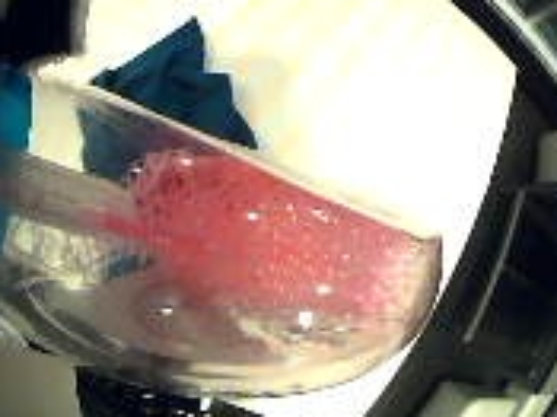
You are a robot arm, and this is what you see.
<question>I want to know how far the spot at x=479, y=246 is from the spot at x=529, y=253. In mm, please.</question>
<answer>486 mm</answer>
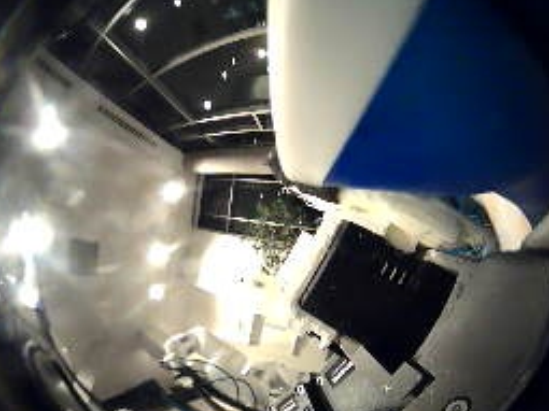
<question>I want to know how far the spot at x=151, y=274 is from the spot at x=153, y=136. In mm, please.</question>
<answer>2856 mm</answer>
